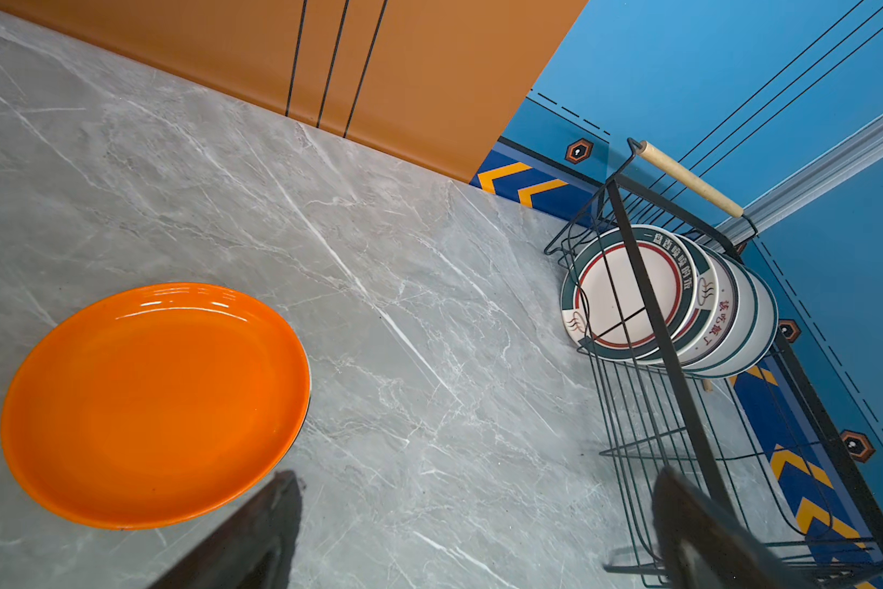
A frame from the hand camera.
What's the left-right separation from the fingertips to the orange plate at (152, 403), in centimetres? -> 21.2 centimetres left
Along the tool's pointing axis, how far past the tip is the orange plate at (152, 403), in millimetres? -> 122 millimetres
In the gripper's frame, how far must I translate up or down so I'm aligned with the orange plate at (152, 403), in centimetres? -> 8.6 centimetres down
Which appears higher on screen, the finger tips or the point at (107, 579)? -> the finger tips
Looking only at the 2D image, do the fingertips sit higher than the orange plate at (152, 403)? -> no
